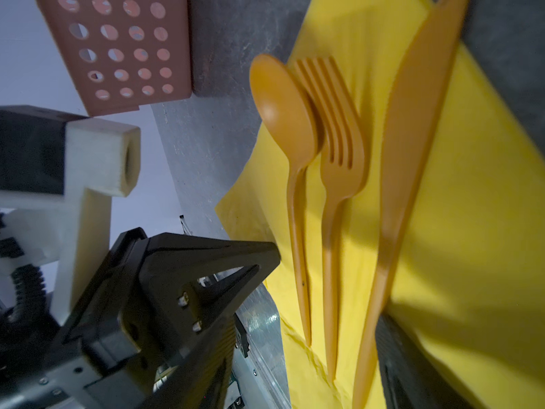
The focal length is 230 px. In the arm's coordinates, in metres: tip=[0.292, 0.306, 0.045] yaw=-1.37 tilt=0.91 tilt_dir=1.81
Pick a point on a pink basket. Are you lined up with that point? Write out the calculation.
Pink basket: at (122, 53)
Where the gripper would land if lowered vertically: (351, 288)
Offset right in the image ≈ -0.189 m
Offset up in the image ≈ 0.096 m
Image right, in the arm's axes = (cos(yaw), sin(yaw)) = (cos(-1.37), sin(-1.37)) = (0.199, -0.980)
Image up, in the arm's axes = (-sin(yaw), cos(yaw)) = (0.980, 0.199)
Move = offset right · image right + offset up · image up = -0.189 · (0.199, -0.980) + 0.096 · (0.980, 0.199) = (0.056, 0.204) m
Target = tip + move = (0.292, 0.306) + (0.056, 0.204) = (0.348, 0.510) m
Distance to move = √(0.056² + 0.204²) = 0.212 m
Lined up (within 0.02 m)? 0.212 ≥ 0.02, so no
